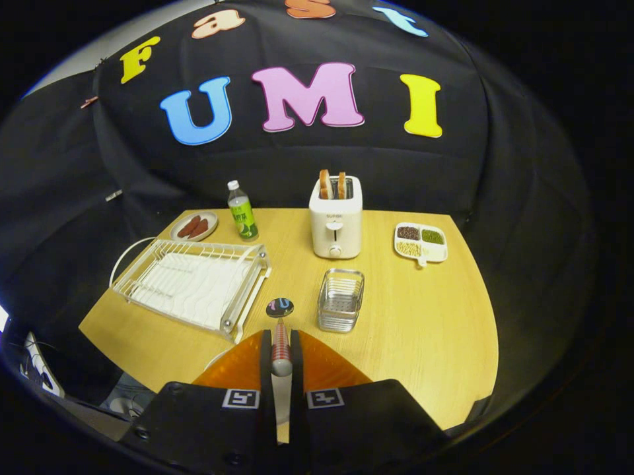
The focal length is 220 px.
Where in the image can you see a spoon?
[281,330]

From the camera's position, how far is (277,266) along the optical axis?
529 millimetres

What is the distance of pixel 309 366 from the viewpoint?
90mm

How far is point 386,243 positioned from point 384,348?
12.81 inches

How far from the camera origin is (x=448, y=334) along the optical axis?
0.318 m

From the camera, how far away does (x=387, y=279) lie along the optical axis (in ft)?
1.508

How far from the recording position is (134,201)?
0.823 m

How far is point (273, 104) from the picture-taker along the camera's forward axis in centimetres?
59.4

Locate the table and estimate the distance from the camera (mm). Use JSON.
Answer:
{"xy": [422, 310], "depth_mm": 376}

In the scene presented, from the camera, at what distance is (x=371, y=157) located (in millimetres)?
719

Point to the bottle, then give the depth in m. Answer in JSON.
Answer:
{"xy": [242, 211], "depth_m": 0.572}

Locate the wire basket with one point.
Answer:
(340, 300)

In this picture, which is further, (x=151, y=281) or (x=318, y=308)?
(x=151, y=281)

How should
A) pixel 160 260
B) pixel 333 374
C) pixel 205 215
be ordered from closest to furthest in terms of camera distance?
pixel 333 374 → pixel 160 260 → pixel 205 215

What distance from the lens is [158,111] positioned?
1.835 ft

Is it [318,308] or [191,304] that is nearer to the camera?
[318,308]

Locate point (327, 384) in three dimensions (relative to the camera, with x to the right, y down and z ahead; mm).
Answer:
(8, 73, 73)

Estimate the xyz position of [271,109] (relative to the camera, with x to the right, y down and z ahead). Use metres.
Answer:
(-0.136, -0.507, 0.609)

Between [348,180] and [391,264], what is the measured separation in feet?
0.969

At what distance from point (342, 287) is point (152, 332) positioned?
1.503ft

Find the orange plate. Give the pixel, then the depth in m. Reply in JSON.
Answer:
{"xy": [328, 366], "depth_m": 0.091}

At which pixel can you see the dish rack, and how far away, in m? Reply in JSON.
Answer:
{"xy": [194, 282], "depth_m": 0.478}

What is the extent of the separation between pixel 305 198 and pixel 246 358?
0.801m
